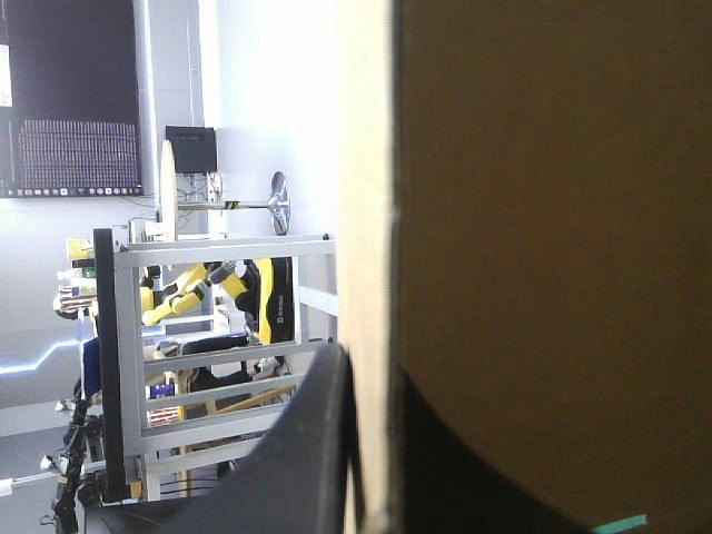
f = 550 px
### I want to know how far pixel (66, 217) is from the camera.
3.97 m

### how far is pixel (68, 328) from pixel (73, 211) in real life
0.85 m

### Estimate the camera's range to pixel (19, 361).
3.90 m

